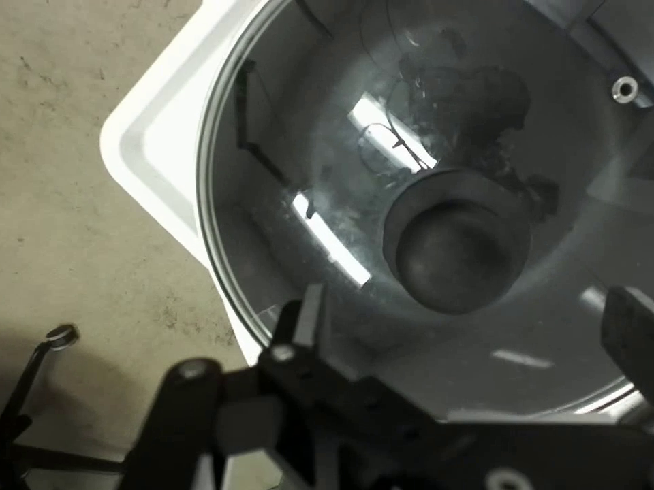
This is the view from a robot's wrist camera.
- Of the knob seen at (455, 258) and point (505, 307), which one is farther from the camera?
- Between the knob seen at (455, 258) and point (505, 307), the one that lies farther from the camera is point (505, 307).
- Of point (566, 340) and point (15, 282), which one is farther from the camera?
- Between point (566, 340) and point (15, 282), the one that lies farther from the camera is point (15, 282).
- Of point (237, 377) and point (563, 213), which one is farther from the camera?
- Between point (237, 377) and point (563, 213), the one that lies farther from the camera is point (563, 213).
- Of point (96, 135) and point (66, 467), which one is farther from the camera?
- Between point (96, 135) and point (66, 467), the one that lies farther from the camera is point (66, 467).
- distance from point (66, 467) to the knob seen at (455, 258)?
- The segment joining point (66, 467) and the knob seen at (455, 258) has a length of 158.4 cm.
